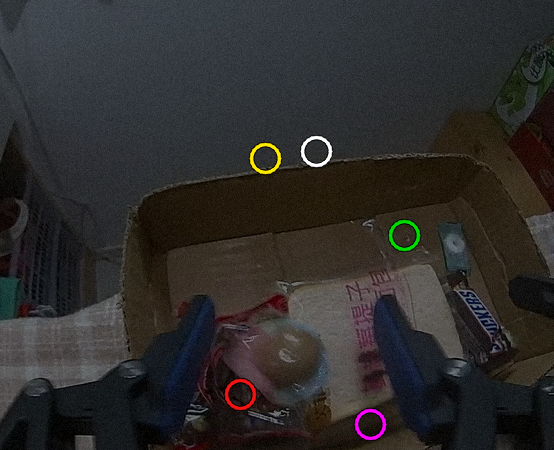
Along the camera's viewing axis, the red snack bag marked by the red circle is fourteen centimetres out.
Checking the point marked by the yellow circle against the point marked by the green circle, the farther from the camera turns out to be the point marked by the yellow circle.
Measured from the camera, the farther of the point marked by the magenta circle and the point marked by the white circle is the point marked by the white circle.
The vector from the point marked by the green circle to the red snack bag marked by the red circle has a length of eighteen centimetres.
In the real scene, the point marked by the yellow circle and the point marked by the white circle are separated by twelve centimetres, point to point.
